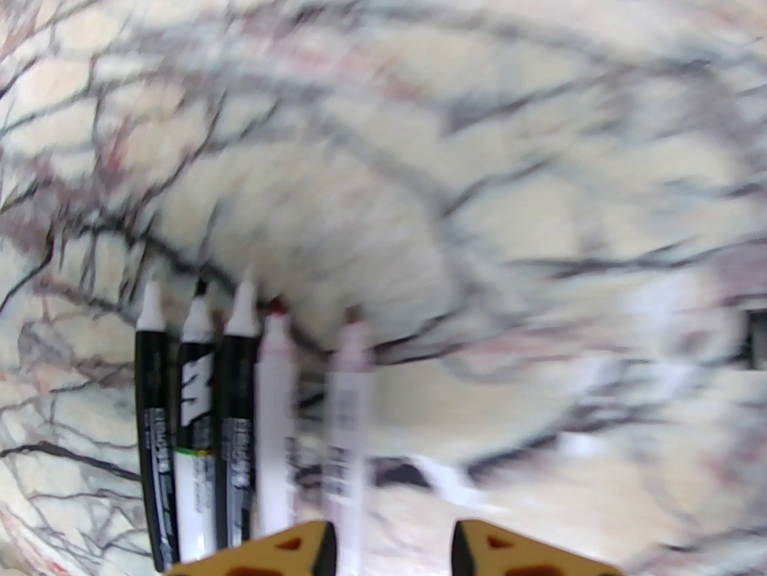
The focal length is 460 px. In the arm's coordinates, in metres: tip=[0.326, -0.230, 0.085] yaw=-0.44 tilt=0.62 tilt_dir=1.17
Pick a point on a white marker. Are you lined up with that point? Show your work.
White marker: at (276, 364)
Where the gripper would land if it went straight down: (378, 461)
Error right in the image ≈ -0.037 m
Error up in the image ≈ 0.038 m
Image right, in the arm's axes = (cos(yaw), sin(yaw)) = (cos(-0.44), sin(-0.44)) = (0.905, -0.426)
Image up, in the arm's axes = (-sin(yaw), cos(yaw)) = (0.426, 0.905)
Move = error right * image right + error up * image up = -0.037 * (0.905, -0.426) + 0.038 * (0.426, 0.905) = (-0.017, 0.050) m
New position = tip + move = (0.326, -0.230) + (-0.017, 0.050) = (0.309, -0.180) m
Distance to move = sqrt((-0.017)^2 + 0.050^2) = 0.053 m
Lined up (within 0.02 m)? 0.053 >= 0.02, so no
